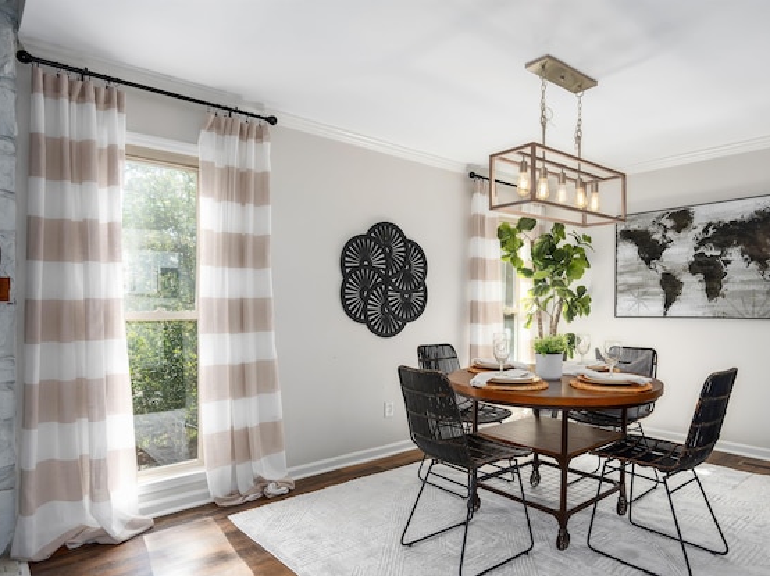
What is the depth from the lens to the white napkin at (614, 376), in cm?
274.0
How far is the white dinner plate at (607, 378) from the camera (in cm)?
271.5
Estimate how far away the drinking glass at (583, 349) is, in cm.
307.2
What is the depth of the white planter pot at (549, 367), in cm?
303.5
